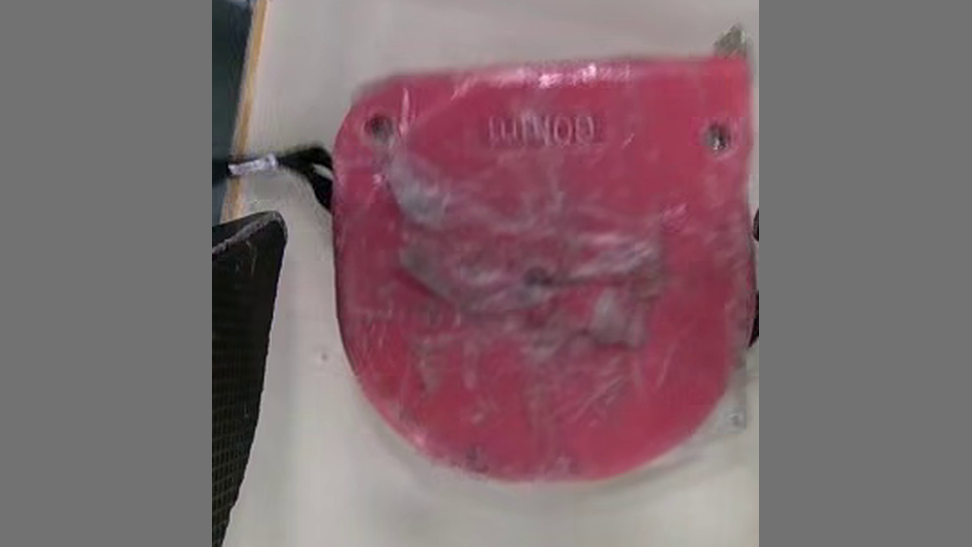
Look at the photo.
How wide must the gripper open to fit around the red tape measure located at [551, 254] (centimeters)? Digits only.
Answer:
5.3
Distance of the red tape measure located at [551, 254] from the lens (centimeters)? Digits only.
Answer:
8.8
